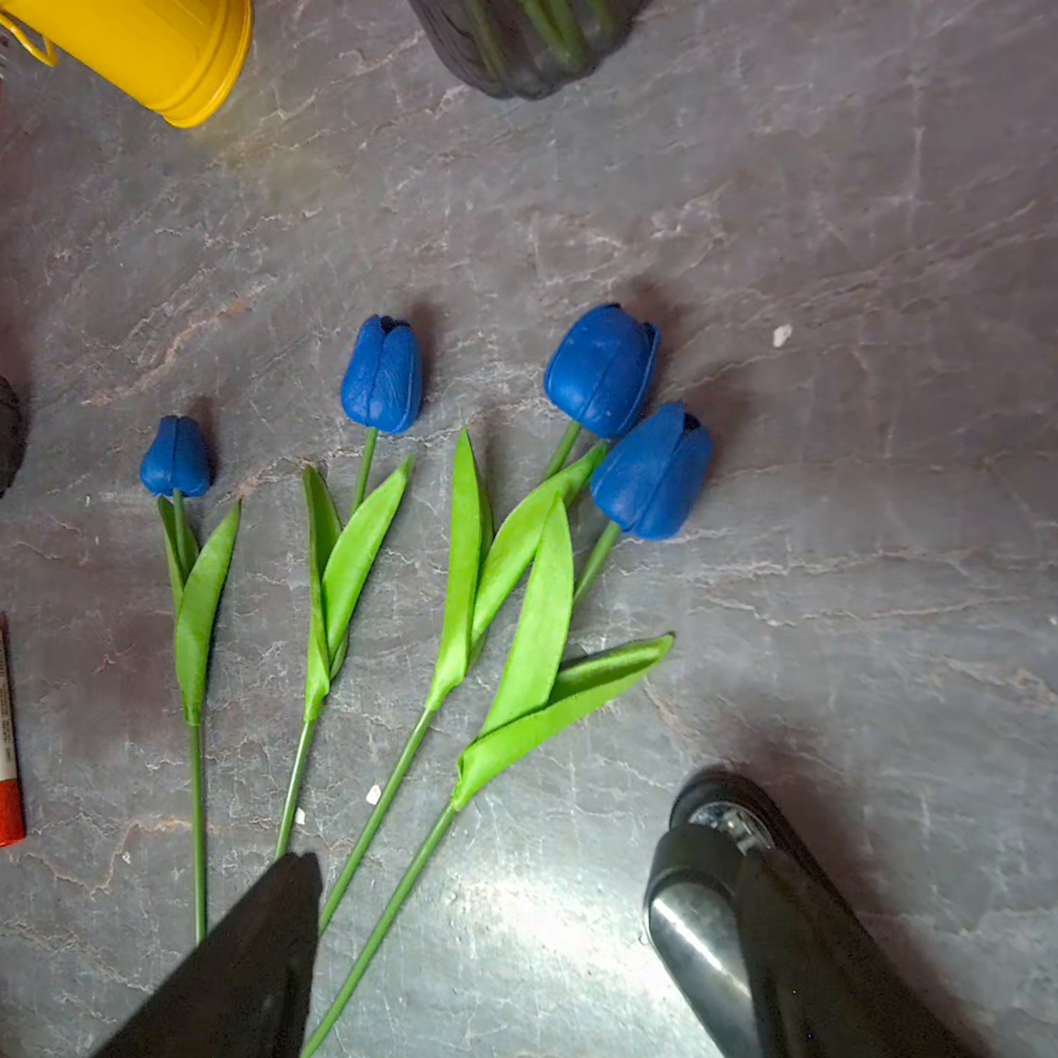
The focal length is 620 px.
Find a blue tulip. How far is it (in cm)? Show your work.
Location: (174, 468)
Edges: (174, 492), (179, 416)
Span in the image = sqrt((179 - 174)^2 + (492 - 416)^2) = 76 px
Actual span: about 3.8 cm
Depth = focal length * actual span / span in the image = 620 * 3.8 / 76 = 31.0 cm
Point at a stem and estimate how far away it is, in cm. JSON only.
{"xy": [443, 824], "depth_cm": 25.1}
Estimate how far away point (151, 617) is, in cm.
36.6
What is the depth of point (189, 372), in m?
0.37
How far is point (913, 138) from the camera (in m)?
0.20
